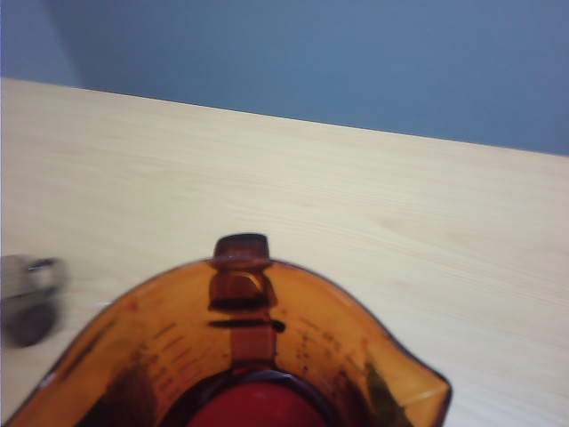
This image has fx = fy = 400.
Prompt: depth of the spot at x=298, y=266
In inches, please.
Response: about 15.7 in

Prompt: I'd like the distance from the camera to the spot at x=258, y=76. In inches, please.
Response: about 23.6 in

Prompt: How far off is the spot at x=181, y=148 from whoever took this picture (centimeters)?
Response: about 59.2 cm

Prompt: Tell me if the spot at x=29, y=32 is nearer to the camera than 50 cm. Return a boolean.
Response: false

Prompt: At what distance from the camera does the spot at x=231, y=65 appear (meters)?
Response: about 0.606 m

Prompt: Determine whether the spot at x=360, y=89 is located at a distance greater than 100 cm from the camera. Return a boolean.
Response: false

